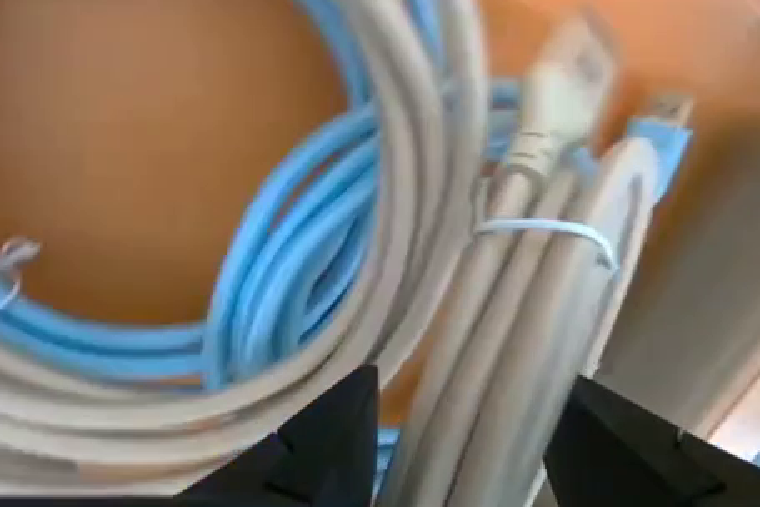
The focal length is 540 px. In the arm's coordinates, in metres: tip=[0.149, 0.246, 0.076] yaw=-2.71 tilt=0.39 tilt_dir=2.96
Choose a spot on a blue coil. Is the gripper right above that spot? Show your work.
Blue coil: pixel (284, 306)
Spot straight below the gripper: (452, 384)
Error right in the picture ≈ -0.028 m
Error up in the picture ≈ -0.005 m (measured in the arm's xy plane; from this camera angle, the point appears above the landing spot)
Picture right, in the arm's axes = (cos(yaw), sin(yaw)) = (cos(-2.71), sin(-2.71)) = (-0.908, -0.418)
Picture up, in the arm's axes = (-sin(yaw), cos(yaw)) = (0.418, -0.908)
Move = error right * picture right + error up * picture up = -0.028 * (-0.908, -0.418) + (-0.005) * (0.418, -0.908) = (0.023, 0.016) m
New position = tip + move = (0.149, 0.246) + (0.023, 0.016) = (0.172, 0.262) m
Length of the move = sqrt(0.023^2 + 0.016^2) = 0.028 m
Lined up (within 0.02 m)? 0.028 >= 0.02, so no
